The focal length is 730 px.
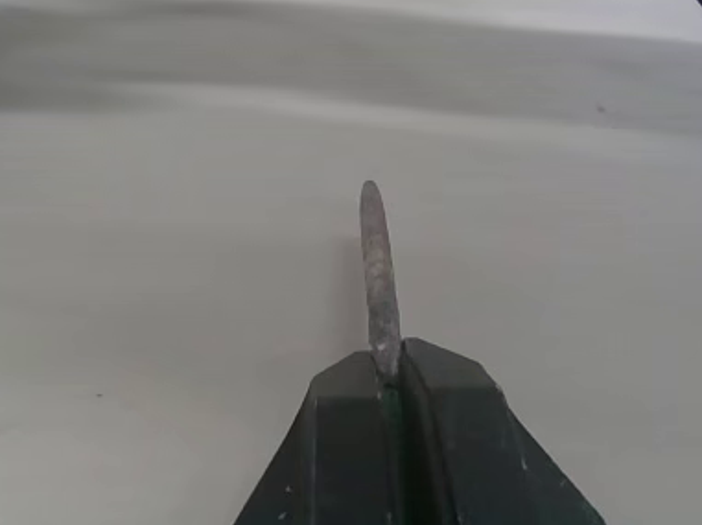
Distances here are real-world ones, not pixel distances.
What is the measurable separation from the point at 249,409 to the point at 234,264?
35 mm

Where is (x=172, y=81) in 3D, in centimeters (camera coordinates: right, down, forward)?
(-4.7, -4.7, 19.0)

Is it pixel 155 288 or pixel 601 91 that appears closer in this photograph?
pixel 155 288

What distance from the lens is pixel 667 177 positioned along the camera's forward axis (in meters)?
0.17

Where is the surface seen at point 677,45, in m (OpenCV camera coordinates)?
(0.104, -0.069, 0.239)

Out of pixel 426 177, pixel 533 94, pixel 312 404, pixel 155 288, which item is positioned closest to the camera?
pixel 312 404

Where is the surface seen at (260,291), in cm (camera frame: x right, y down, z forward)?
(-1.6, 0.5, 12.9)

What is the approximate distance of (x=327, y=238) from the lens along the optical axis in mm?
142

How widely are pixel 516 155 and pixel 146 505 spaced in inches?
4.71

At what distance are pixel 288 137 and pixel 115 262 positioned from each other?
5.6 cm

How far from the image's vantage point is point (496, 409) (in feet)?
0.25

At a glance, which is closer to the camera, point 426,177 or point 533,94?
point 426,177

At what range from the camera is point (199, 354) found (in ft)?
0.38

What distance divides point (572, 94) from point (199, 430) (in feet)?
0.49

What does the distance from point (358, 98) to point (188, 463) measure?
0.12 meters

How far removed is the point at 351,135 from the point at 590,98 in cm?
7.4

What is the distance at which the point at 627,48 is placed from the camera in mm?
234

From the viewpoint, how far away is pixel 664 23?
9.94 inches

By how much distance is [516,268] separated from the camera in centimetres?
14.1

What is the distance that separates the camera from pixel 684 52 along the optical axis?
23.4cm

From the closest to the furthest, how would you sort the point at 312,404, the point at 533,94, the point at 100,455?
the point at 312,404, the point at 100,455, the point at 533,94

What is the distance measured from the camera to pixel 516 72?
21.2 cm
